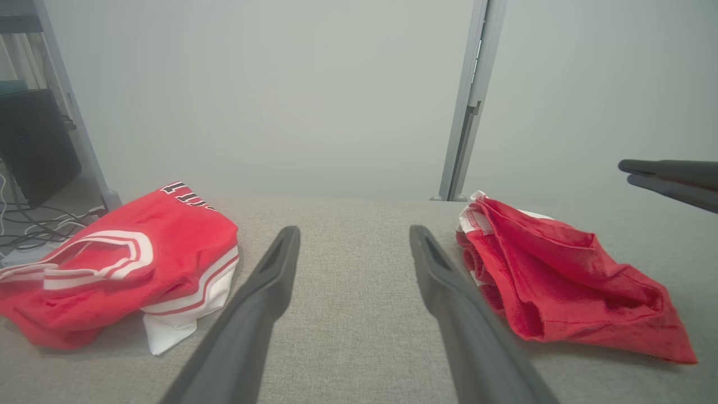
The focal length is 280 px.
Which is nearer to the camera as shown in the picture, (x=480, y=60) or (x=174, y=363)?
(x=174, y=363)

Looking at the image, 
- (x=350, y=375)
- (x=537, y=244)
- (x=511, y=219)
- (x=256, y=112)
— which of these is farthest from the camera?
(x=256, y=112)

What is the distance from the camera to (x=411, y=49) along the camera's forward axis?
63.5 cm

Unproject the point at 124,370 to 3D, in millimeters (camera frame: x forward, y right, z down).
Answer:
(198, -172, 124)

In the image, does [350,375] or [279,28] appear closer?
[350,375]

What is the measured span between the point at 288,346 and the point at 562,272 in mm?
225

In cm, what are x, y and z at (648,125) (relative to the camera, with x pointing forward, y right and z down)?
(71.8, 79.1, -21.1)

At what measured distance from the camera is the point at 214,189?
0.784m

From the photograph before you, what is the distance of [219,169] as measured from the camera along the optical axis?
2.486 ft

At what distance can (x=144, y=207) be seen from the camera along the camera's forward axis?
29.1 centimetres

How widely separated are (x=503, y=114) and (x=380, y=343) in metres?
0.699

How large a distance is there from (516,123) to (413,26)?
0.368 metres

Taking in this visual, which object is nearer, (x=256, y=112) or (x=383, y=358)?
(x=383, y=358)

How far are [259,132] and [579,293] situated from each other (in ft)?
2.308

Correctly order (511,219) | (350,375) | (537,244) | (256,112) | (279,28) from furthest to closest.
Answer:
(256,112) > (279,28) > (511,219) > (537,244) > (350,375)

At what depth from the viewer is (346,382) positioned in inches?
7.73

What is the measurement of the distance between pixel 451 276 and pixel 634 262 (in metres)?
0.395

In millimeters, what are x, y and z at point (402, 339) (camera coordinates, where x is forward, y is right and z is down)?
(225, 35, 111)

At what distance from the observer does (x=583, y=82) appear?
672 millimetres

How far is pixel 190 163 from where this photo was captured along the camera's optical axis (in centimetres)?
74.5

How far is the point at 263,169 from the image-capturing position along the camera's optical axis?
30.00 inches

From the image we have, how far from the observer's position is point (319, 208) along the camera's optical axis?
435 millimetres

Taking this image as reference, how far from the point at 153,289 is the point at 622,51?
39.35 inches
